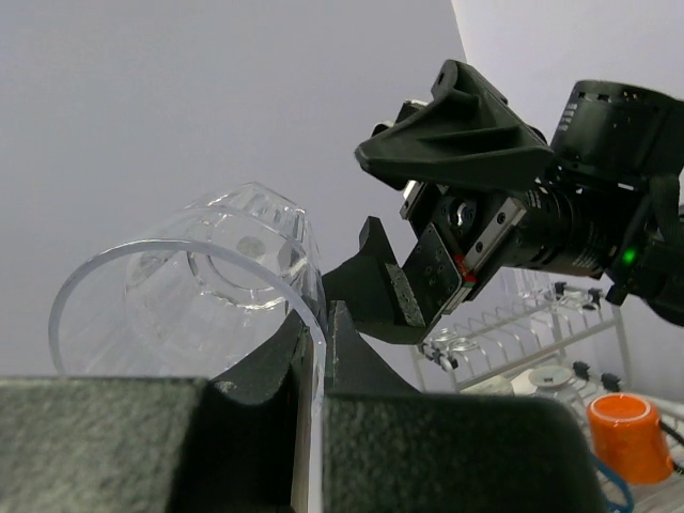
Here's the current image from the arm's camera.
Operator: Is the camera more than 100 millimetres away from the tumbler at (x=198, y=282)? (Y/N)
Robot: Y.
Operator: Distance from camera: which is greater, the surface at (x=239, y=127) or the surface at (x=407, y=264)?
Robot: The surface at (x=239, y=127).
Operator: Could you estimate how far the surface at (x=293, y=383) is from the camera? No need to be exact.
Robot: 79 millimetres.
